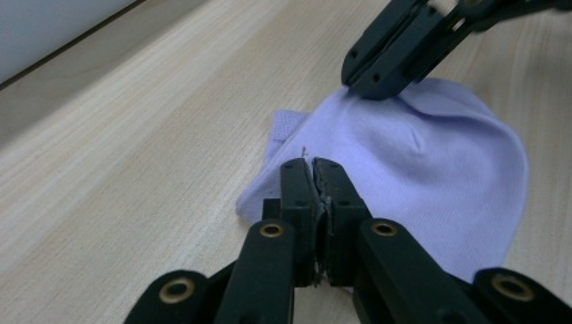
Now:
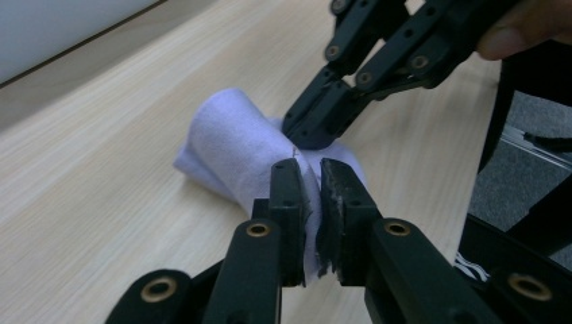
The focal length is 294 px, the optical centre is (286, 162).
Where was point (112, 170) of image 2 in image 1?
[153, 178]
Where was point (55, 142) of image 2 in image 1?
[82, 145]
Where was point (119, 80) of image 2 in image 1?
[150, 65]
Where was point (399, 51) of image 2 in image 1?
moved
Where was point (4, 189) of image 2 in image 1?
[26, 208]
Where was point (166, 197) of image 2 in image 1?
[223, 211]
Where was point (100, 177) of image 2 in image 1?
[139, 188]
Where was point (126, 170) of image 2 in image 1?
[170, 178]
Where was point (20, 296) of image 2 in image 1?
out of view
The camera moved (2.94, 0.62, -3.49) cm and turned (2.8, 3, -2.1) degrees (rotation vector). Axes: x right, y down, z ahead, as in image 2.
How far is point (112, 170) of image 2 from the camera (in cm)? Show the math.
Same point in image 1: (153, 178)
Lens distortion: small
With the camera's turn undone = (153, 178) rotated by (-2.8, -3, 2.1) degrees = (133, 188)
Parallax in x = 133 - 112 = 21 px
Pixels from centre = 133 - 286 = -153 px
Depth = (focal length · move right - pixels from centre · move ahead) / parallax = (294 · 2.94 - (-153) · (-3.49)) / 21 = (864.36 - 533.97) / 21 = 330.39 / 21 = 15.7 cm
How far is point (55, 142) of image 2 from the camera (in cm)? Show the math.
Same point in image 1: (82, 145)
Lens distortion: small
With the camera's turn undone = (82, 145) rotated by (-2.8, -3, 2.1) degrees = (59, 151)
Parallax in y = 151 - 142 = 9 px, too small to triangulate
Estimated depth ≈ 15.8 cm
